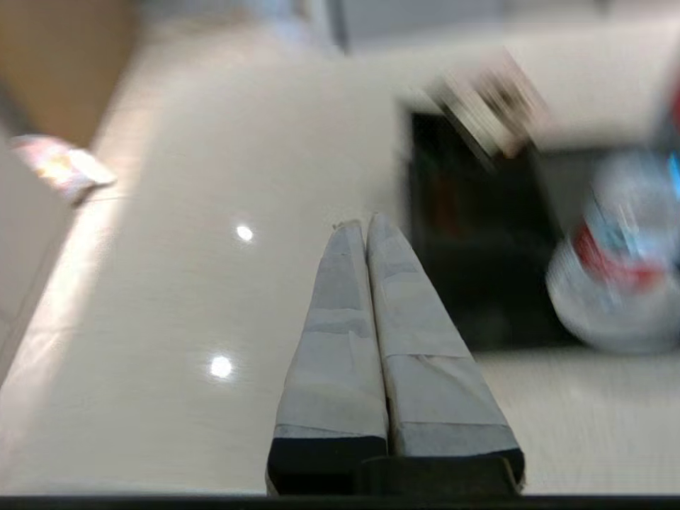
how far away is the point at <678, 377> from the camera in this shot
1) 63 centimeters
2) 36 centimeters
2
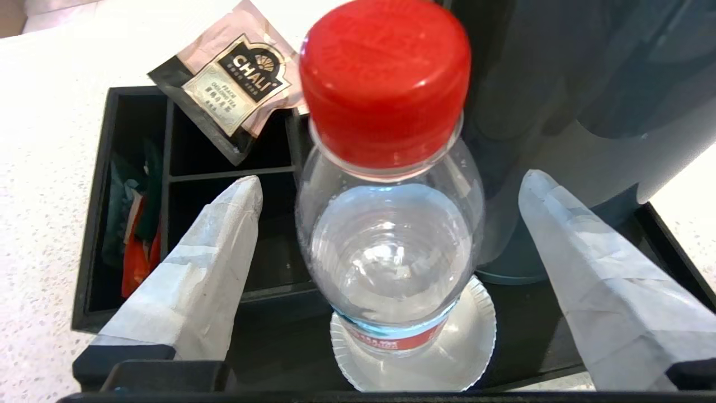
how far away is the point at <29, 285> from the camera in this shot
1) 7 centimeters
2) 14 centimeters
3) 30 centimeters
3
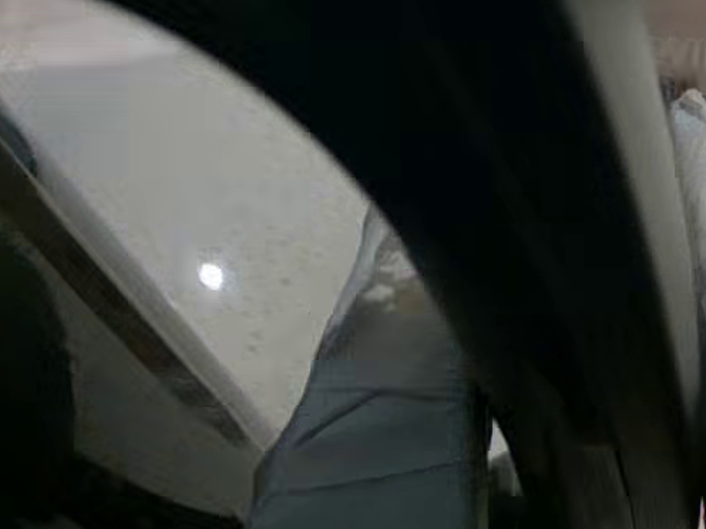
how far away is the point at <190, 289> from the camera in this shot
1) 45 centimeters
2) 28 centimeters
1
